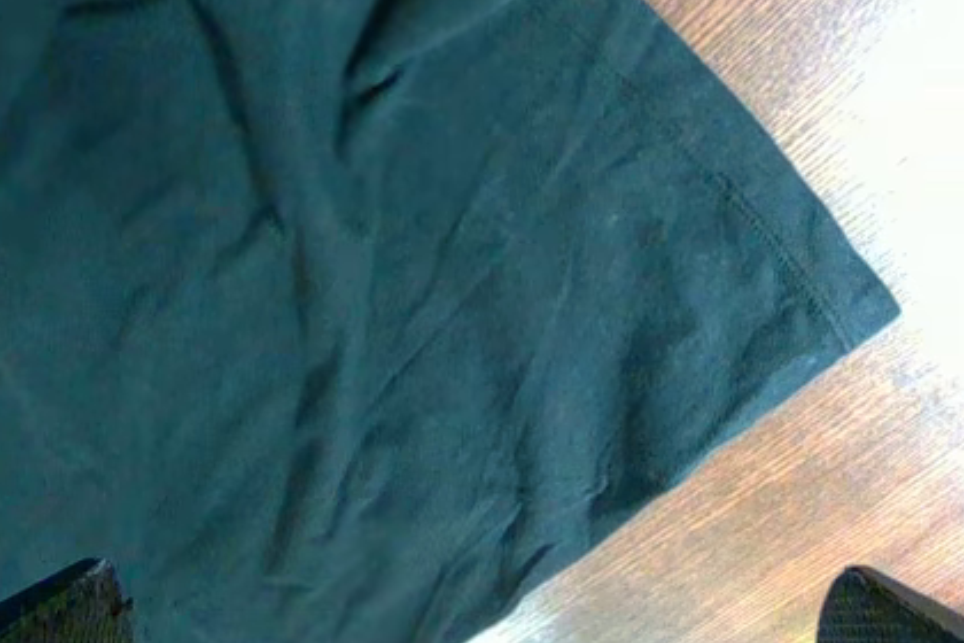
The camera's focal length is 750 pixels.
need to line the fingers up with the T-shirt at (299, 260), which way, left or right? Tell me briefly.

Left!

How far in front of the tool tip does the T-shirt sit along the approach axis, ignoring sideways offset? Tell me briefly.

About 0.208 m along the axis.

